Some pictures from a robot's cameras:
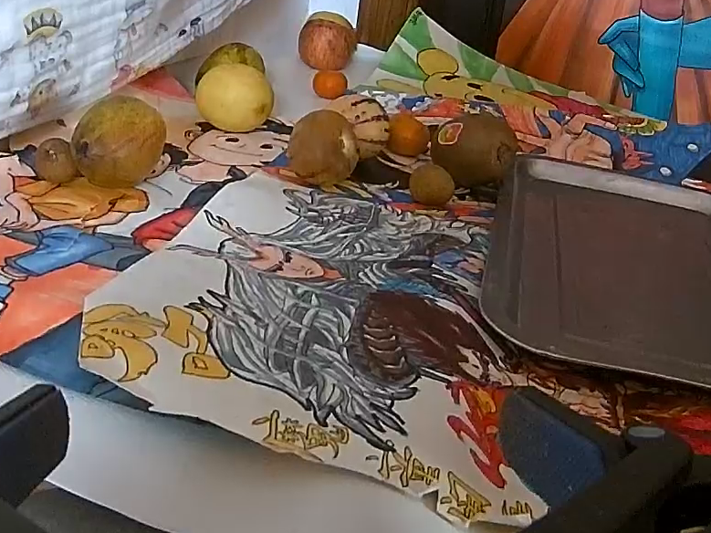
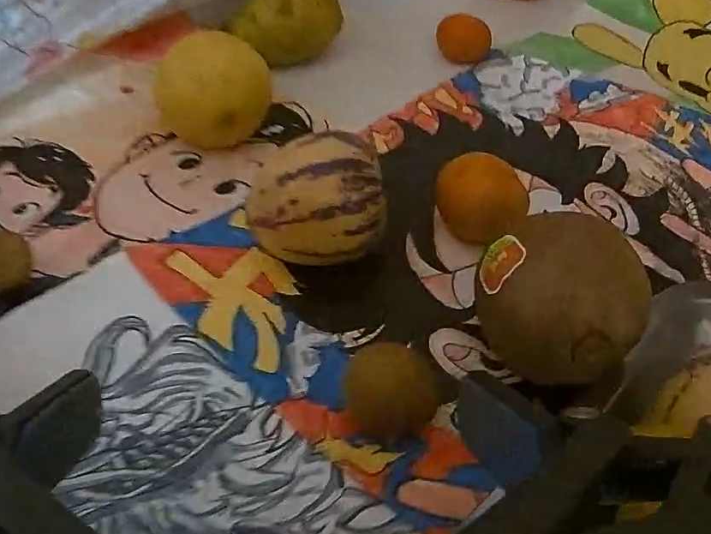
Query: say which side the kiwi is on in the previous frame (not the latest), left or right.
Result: right
